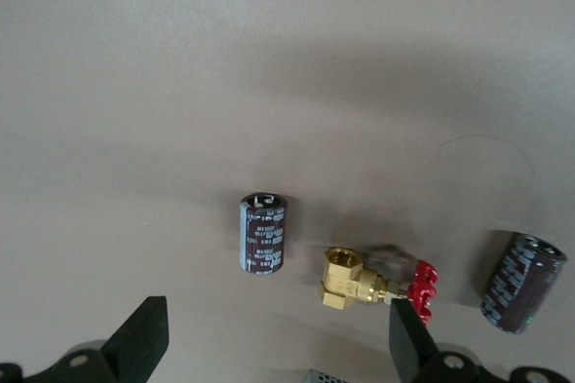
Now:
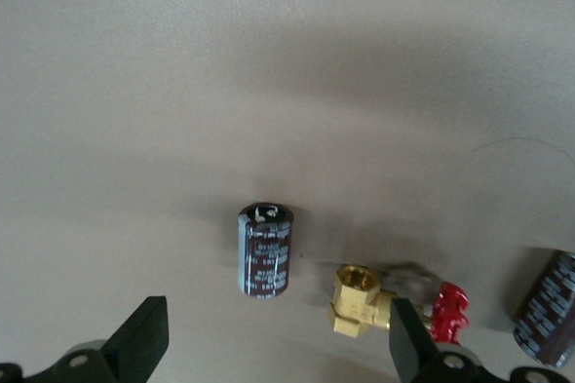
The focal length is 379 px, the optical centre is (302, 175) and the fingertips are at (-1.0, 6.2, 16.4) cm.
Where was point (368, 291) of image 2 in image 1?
[352, 268]
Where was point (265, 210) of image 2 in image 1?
[263, 198]
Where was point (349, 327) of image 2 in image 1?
[336, 301]
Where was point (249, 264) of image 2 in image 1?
[249, 244]
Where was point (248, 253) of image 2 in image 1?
[248, 234]
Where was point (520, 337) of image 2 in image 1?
[486, 309]
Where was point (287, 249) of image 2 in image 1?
[282, 232]
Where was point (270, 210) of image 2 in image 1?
[267, 199]
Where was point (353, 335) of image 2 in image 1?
[339, 308]
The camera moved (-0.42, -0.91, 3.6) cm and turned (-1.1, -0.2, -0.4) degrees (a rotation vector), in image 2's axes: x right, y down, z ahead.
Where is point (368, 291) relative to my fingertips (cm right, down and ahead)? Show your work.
Same point in image 1: (352, 268)
Lens distortion: small
With the camera's turn undone = (352, 268) rotated by (1.1, 0.2, 0.4) degrees = (352, 261)
Shift in y = 261 - 291 = -30 px
Pixels from centre = 261 - 175 = 86 px
Depth = (focal length * move down - pixels from centre * move ahead) / shift = (379 * (-0.91) - 86 * 3.6) / (-30) = (-344.89 - 309.6) / (-30) = -654.49 / (-30) = 21.8 cm
Right of the camera = (x - centre x) * depth / focal length = (368 - 302) * 21.8 / 379 = 3.8 cm
Down from the camera = (y - centre y) * depth / focal length = (291 - 175) * 21.8 / 379 = 6.7 cm
Offset = (right, down, depth) - fingertips = (3.8, 6.7, 21.8) - (-1.0, 6.2, 16.4) = (4.8, 0.5, 5.4) cm
Between the fingers? no
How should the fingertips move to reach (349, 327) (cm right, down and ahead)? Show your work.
Same point in image 1: (336, 301)
Lens distortion: small
With the camera's turn undone = (336, 301) rotated by (1.1, 0.2, 0.4) degrees = (336, 293)
Shift in y = 293 - 327 = -34 px
Pixels from centre = 293 - 175 = 118 px
Depth = (focal length * move down - pixels from centre * move ahead) / shift = (379 * (-0.91) - 118 * 3.6) / (-34) = (-344.89 - 424.8) / (-34) = -769.69 / (-34) = 22.6 cm
Right of the camera = (x - centre x) * depth / focal length = (349 - 302) * 22.6 / 379 = 2.8 cm
Down from the camera = (y - centre y) * depth / focal length = (327 - 175) * 22.6 / 379 = 9.1 cm
Offset = (right, down, depth) - fingertips = (2.8, 9.1, 22.6) - (-1.0, 6.2, 16.4) = (3.8, 2.9, 6.2) cm
Between the fingers? no
